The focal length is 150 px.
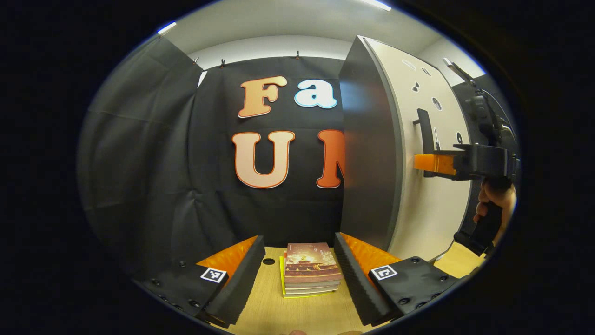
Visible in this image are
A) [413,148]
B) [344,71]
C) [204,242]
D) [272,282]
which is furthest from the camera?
[204,242]

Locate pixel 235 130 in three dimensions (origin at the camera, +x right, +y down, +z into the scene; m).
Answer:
(-0.320, -0.235, 0.715)

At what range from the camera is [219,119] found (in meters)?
0.712

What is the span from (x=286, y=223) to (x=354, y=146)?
0.538 meters

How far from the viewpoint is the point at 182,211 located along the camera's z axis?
0.563 metres

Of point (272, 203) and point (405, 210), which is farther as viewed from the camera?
point (272, 203)

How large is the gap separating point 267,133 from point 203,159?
387 mm

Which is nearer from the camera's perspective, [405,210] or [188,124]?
[405,210]

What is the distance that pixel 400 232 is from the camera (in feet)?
0.775

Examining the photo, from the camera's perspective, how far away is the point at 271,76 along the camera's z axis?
731 mm

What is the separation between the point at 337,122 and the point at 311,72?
0.438m

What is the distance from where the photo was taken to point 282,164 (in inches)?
28.12

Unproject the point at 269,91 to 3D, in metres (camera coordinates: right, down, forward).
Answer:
(-0.148, -0.502, 0.726)

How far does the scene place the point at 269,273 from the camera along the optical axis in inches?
18.42

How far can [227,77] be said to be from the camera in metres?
0.711

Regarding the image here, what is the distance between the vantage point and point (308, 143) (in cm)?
71.2

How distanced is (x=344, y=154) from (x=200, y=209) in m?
0.831

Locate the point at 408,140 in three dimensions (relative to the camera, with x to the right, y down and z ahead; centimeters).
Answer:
(22.6, -6.7, 23.2)

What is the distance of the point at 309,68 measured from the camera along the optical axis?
29.52 inches

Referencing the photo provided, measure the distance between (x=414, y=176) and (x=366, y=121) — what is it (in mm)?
217

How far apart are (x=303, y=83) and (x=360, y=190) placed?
0.735 metres

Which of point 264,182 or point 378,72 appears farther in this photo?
point 264,182

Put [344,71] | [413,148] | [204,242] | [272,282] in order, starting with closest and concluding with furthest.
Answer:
[413,148], [272,282], [344,71], [204,242]
